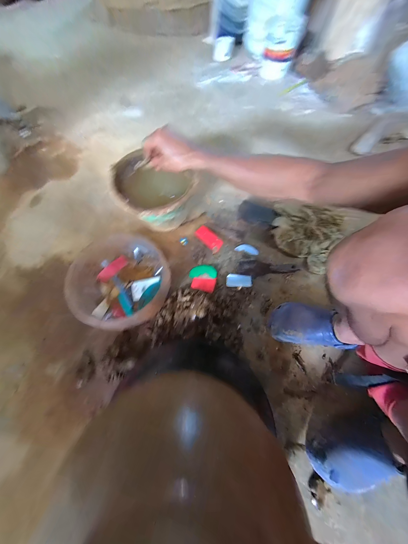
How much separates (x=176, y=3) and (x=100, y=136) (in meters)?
1.39

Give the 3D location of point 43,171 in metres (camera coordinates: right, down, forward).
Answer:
(-0.691, -0.434, 0.777)

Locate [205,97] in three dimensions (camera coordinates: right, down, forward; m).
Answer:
(0.006, -0.909, 0.939)

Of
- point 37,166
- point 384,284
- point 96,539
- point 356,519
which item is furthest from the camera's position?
point 37,166

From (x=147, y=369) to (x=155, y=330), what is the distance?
0.387 ft

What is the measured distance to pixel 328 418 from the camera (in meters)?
0.42

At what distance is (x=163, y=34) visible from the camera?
1.31m

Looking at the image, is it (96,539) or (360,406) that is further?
(360,406)

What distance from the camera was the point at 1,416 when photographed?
1.299 feet

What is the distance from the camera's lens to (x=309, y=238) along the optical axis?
58.1 cm

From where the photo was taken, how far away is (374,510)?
392mm

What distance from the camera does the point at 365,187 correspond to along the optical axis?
0.24 metres

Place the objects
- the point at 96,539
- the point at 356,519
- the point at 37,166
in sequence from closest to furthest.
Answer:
1. the point at 96,539
2. the point at 356,519
3. the point at 37,166

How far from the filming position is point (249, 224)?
2.113 ft

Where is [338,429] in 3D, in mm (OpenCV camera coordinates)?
(302, 356, 408)

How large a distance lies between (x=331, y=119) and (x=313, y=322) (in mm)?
1071

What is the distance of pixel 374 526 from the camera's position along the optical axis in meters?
0.37

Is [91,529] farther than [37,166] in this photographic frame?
No

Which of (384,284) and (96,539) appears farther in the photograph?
(384,284)

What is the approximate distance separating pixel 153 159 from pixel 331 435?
74.1 centimetres

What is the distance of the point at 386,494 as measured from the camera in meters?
0.42

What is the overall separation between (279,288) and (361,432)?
1.178 feet

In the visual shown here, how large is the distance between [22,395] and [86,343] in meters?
0.15
